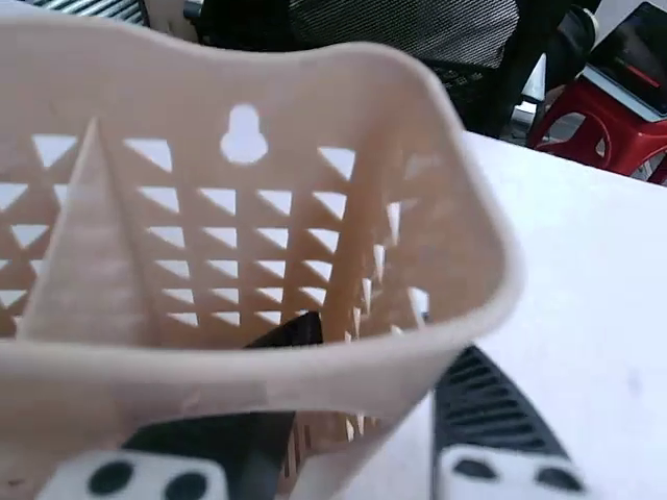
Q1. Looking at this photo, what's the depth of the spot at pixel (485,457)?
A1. Around 7.9 cm.

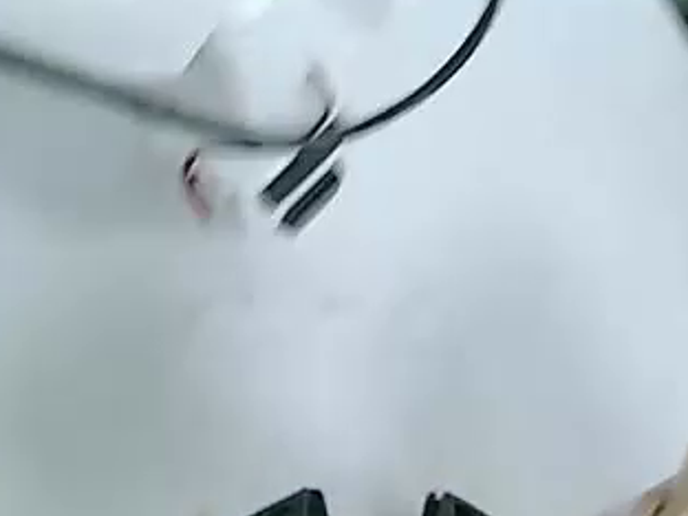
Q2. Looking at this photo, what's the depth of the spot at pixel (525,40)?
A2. Around 46.8 cm.

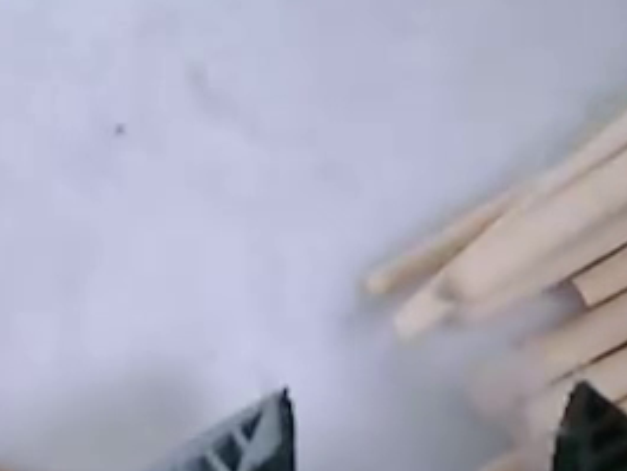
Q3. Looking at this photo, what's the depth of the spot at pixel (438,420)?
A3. Around 16.8 cm.

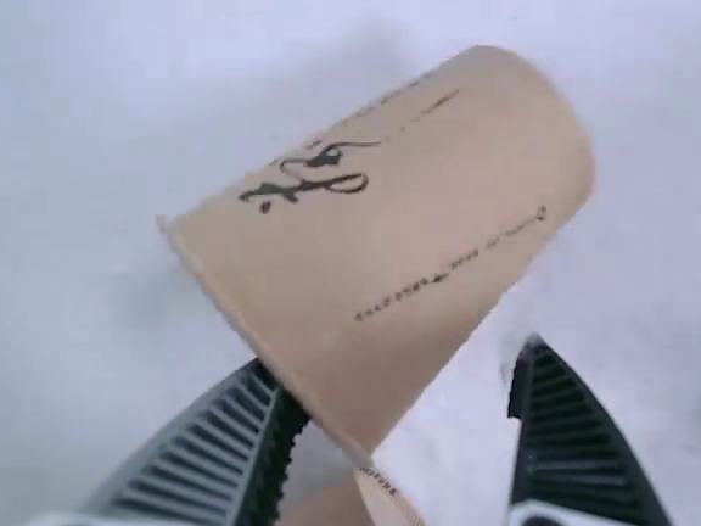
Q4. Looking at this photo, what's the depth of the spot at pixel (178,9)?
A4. Around 16.2 cm.

